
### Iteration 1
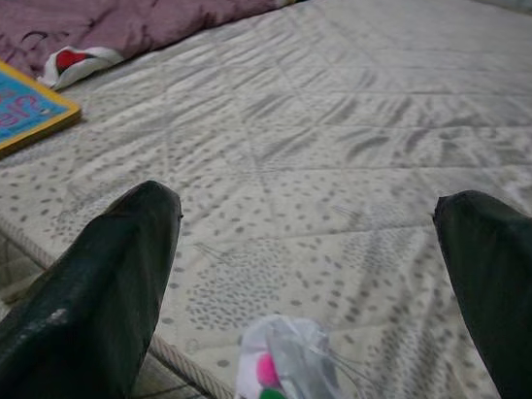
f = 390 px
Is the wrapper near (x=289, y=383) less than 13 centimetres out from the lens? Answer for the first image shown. No
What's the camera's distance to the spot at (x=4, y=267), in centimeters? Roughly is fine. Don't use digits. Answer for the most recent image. Thirty-five centimetres

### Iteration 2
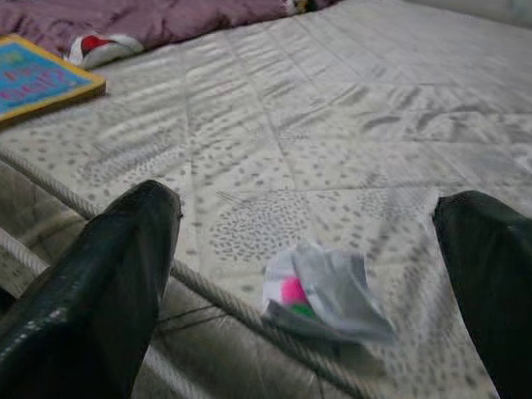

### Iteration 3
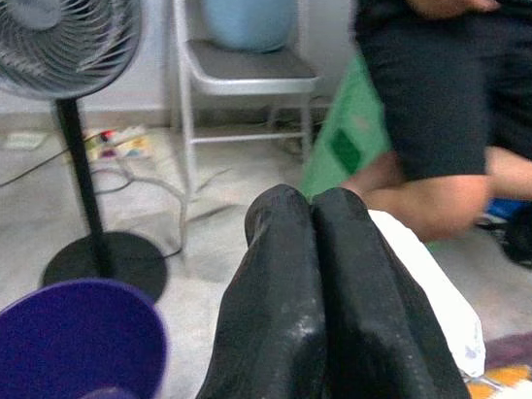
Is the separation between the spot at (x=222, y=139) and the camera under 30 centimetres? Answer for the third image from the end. No
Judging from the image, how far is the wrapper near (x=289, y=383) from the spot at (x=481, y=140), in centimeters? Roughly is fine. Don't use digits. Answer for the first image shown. Forty-five centimetres

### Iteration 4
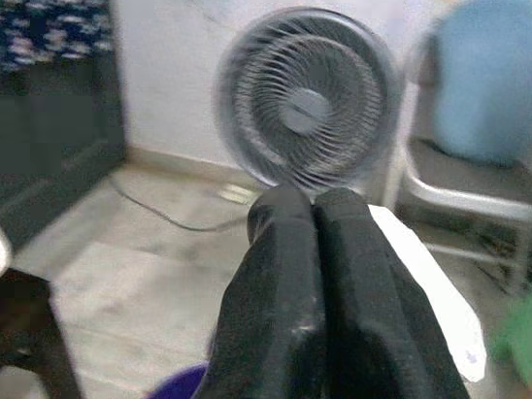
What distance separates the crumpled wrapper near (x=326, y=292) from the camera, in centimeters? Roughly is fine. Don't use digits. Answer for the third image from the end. Twenty-five centimetres
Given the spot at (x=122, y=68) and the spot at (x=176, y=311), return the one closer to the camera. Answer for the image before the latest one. The spot at (x=122, y=68)
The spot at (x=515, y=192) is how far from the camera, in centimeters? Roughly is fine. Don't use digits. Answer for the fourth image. Ninety-three centimetres
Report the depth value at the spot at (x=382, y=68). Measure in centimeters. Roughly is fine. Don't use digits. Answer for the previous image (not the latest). Seventy-one centimetres
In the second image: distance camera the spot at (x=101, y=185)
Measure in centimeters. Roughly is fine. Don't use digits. Thirty-six centimetres
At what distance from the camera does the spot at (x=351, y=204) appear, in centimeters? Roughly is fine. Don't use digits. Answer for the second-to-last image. Eight centimetres
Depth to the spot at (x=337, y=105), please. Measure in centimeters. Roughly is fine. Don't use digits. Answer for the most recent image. Fifty-three centimetres
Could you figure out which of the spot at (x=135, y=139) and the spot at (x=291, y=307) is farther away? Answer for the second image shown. The spot at (x=135, y=139)
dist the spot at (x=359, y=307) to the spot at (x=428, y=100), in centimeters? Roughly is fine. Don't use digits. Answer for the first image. Forty-three centimetres
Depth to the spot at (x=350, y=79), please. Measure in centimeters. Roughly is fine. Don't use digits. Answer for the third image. Ninety-three centimetres
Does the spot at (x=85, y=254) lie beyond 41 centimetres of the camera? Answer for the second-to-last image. Yes
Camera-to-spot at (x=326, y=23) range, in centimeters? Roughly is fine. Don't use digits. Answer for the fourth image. Forty-nine centimetres
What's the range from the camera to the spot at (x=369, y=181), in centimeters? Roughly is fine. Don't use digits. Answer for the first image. Forty-five centimetres
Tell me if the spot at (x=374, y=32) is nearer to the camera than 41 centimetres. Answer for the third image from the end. No
